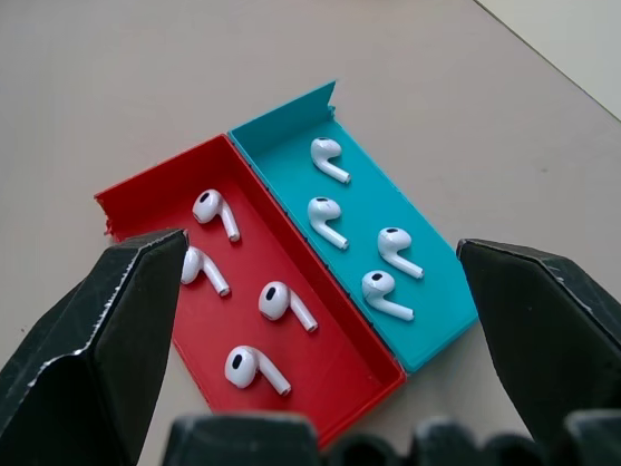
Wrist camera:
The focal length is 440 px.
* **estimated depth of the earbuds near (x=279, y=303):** 209 millimeters
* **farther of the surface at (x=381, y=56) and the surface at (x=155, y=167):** the surface at (x=381, y=56)
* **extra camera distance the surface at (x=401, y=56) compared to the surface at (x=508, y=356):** 220 millimeters
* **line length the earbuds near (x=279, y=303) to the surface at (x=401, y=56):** 201 millimeters
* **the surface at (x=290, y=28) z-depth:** 309 millimeters
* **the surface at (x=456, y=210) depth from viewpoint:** 252 millimeters
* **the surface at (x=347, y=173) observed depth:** 251 millimeters
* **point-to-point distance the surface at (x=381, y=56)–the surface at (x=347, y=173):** 108 millimeters
